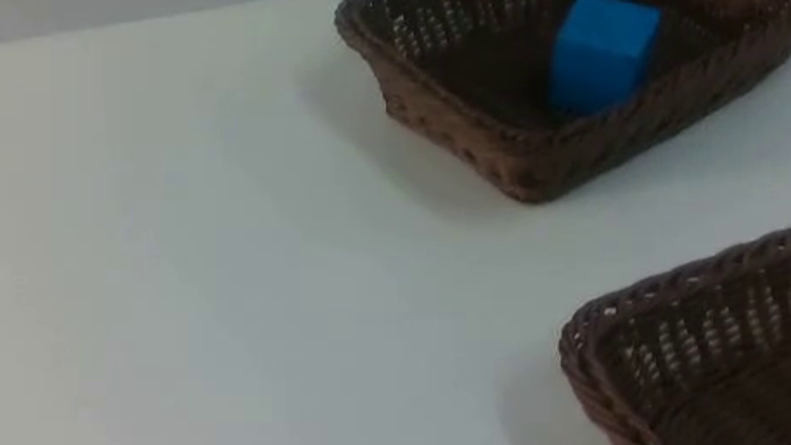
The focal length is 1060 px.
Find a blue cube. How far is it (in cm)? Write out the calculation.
Position in the image: (606, 52)
Opposite edges: (552, 46), (645, 69)
Size in pixels = √((645 - 552)² + (69 - 46)²) = 96 px
Real size ≈ 5.4 cm
Distance from the camera = focal length · real size / size in pixels = 1060 · 5.4 / 96 = 59.6 cm
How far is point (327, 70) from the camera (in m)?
0.720
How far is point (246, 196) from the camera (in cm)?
63.0
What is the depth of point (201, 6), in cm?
77.4
